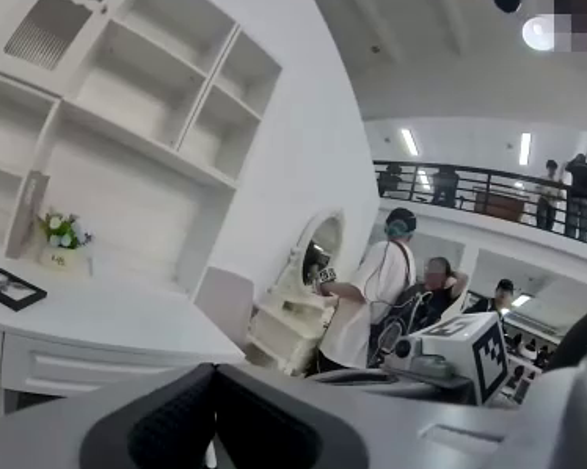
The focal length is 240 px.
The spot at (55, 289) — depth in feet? 1.3 ft.
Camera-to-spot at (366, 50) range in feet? 14.6 ft.
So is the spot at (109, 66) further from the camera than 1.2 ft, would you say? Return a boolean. True
